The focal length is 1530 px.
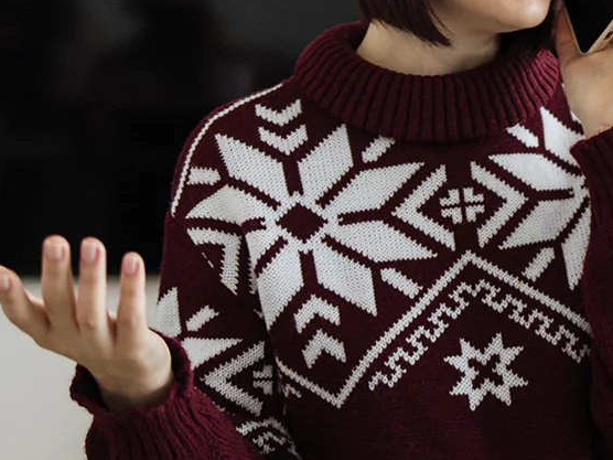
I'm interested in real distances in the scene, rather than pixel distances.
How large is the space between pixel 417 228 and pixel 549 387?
6.8 inches

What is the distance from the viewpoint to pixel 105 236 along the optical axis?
2994 mm

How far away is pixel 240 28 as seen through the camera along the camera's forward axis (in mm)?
2977

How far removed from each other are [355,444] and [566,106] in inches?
13.7

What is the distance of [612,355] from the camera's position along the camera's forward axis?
3.87 feet

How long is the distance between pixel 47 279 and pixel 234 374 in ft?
1.42

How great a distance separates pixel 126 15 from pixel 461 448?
1.87 meters

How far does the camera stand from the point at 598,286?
1.17m

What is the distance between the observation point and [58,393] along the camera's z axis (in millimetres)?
3066

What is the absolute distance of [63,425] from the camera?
3.07 m

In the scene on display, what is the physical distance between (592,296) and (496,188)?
16 centimetres

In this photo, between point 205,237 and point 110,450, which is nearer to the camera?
point 110,450

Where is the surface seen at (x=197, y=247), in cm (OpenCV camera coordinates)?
(-9, 1, 131)

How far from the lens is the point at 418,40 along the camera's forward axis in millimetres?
1318

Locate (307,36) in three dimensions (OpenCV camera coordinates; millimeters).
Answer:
(3, -374, 2987)

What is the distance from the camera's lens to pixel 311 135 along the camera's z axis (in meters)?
1.33

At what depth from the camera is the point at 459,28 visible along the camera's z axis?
1.31 metres

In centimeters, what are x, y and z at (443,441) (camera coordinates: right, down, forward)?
(11, 17, 125)

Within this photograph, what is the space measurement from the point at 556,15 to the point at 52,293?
58cm
